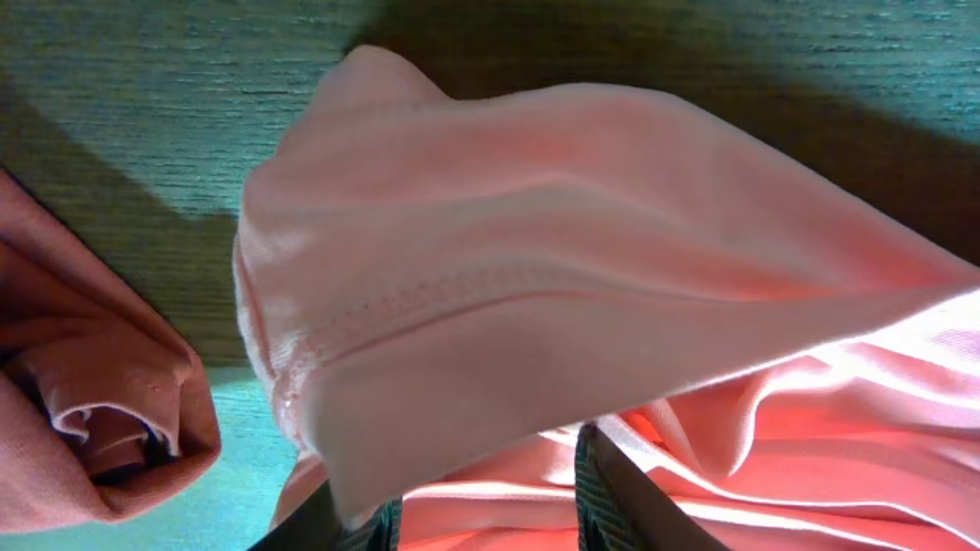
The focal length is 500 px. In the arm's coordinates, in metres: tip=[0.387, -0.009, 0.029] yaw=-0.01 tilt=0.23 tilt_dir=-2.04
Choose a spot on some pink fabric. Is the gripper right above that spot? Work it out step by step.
Pink fabric: pixel (542, 259)
Spot straight below the gripper: (503, 320)
Gap right in the picture ~ 0.007 m
Gap up in the picture ~ 0.046 m
Picture right, in the arm's axes = (cos(yaw), sin(yaw)) = (cos(-0.01), sin(-0.01)) = (1.000, -0.010)
Picture up, in the arm's axes = (-sin(yaw), cos(yaw)) = (0.010, 1.000)
Move = gap right * picture right + gap up * picture up = 0.007 * (1.000, -0.010) + 0.046 * (0.010, 1.000) = (0.007, 0.046) m
Target = tip + move = (0.387, -0.009) + (0.007, 0.046) = (0.394, 0.037) m
Distance to move = sqrt(0.007**2 + 0.046**2) = 0.047 m
Lined up (within 0.02 m)? 0.047 >= 0.02, so no
